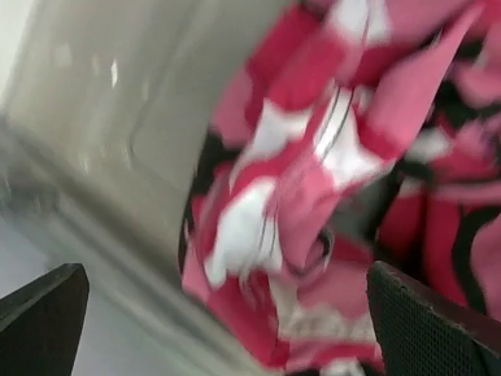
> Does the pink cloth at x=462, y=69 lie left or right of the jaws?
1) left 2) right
2
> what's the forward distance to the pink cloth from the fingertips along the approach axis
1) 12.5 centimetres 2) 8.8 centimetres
1
